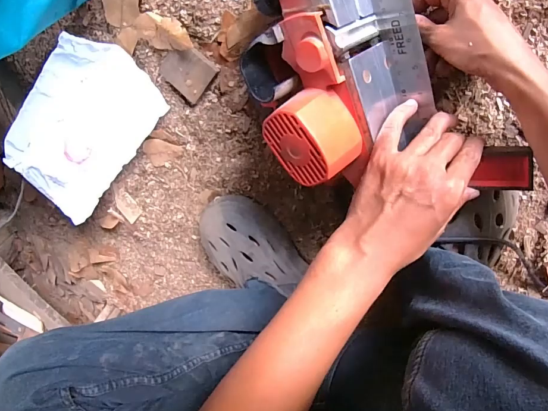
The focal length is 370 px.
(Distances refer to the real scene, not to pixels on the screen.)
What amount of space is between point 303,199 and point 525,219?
0.952 feet

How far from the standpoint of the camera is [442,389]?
0.132 meters

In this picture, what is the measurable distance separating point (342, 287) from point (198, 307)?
17.9 cm

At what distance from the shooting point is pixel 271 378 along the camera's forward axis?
0.261 m

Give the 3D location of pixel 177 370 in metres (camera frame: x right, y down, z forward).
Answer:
(-0.101, 0.157, 0.325)

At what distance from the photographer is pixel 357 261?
279 mm

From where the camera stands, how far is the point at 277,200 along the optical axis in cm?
48.2

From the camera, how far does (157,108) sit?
0.451 metres

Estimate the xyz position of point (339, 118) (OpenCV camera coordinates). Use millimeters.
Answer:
(51, -70, 288)

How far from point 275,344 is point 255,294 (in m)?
0.148

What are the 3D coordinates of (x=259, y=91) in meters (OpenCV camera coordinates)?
(-0.015, -0.098, 0.306)

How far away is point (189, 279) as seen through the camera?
0.613m

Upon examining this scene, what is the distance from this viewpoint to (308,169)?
0.296 meters

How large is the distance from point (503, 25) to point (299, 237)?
35.7 cm

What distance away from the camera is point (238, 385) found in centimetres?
26.4

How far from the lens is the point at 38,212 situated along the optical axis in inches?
26.09

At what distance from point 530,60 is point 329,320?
0.263m

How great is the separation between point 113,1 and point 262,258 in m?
0.387
